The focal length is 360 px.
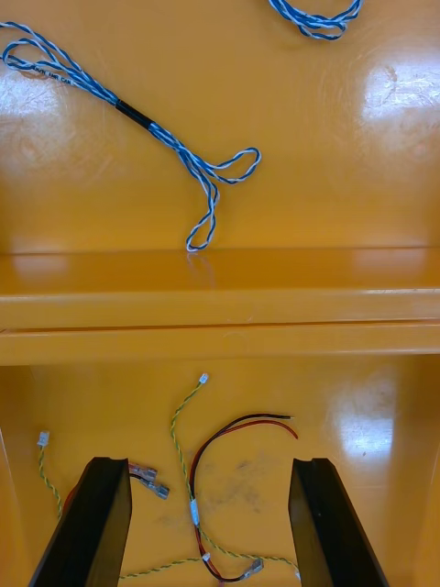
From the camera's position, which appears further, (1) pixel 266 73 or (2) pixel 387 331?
(1) pixel 266 73

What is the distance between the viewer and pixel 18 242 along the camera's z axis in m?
0.200

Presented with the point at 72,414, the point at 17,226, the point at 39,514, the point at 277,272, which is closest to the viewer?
the point at 277,272

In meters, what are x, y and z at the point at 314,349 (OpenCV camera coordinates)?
(0.044, 0.024, 0.154)

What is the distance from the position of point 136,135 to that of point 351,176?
0.380 ft

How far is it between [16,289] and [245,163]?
12.5cm

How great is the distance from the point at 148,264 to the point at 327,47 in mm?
138

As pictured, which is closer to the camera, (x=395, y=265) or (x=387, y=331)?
(x=387, y=331)

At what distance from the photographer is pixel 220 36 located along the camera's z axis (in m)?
0.172

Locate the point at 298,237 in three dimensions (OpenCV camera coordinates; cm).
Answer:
(4.8, -3.1, 20.3)

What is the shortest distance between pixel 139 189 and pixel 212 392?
13.0 centimetres

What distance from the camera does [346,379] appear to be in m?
0.232

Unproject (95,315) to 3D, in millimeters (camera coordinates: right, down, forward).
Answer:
(-47, 9, 147)

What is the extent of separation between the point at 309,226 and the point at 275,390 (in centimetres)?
10.5

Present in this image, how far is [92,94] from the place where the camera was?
17.7cm

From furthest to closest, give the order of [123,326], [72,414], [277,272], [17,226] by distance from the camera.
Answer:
[72,414] > [17,226] > [277,272] > [123,326]

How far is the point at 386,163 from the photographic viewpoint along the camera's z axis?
0.632 ft

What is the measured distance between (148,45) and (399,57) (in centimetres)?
12.4

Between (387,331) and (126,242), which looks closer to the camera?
(387,331)

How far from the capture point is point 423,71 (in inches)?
7.08

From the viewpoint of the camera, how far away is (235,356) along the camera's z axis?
15.3 centimetres

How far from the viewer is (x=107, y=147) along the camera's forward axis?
0.186 meters

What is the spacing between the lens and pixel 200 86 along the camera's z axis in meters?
0.178
